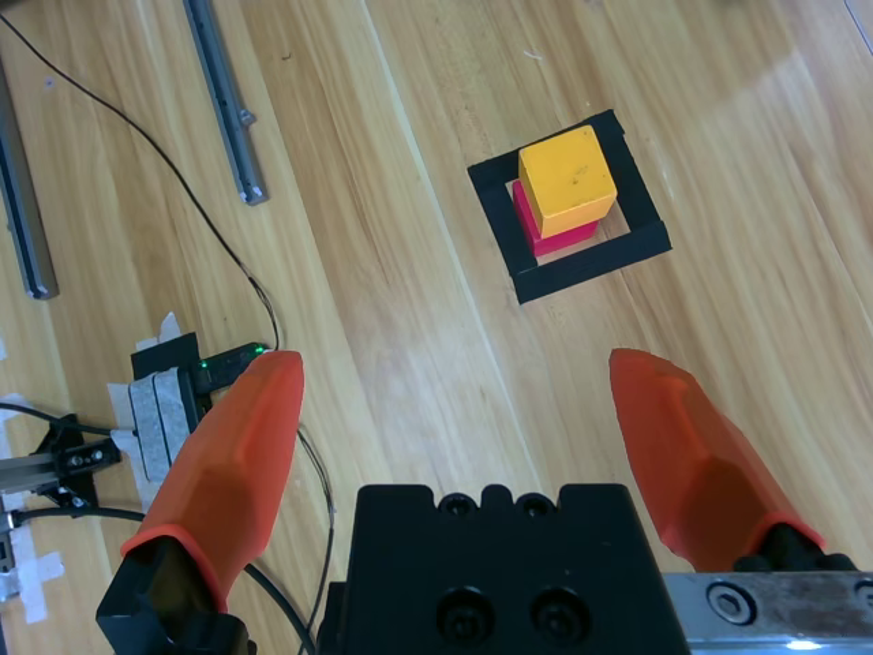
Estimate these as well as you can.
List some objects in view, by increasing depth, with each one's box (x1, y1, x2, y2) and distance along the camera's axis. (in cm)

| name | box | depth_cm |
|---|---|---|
| yellow cube | [520, 126, 617, 239] | 27.3 |
| black square frame | [468, 111, 671, 304] | 34.1 |
| black electronic device | [131, 333, 267, 431] | 37.3 |
| metal rail | [184, 0, 267, 206] | 38.7 |
| metal rail | [0, 64, 57, 299] | 41.2 |

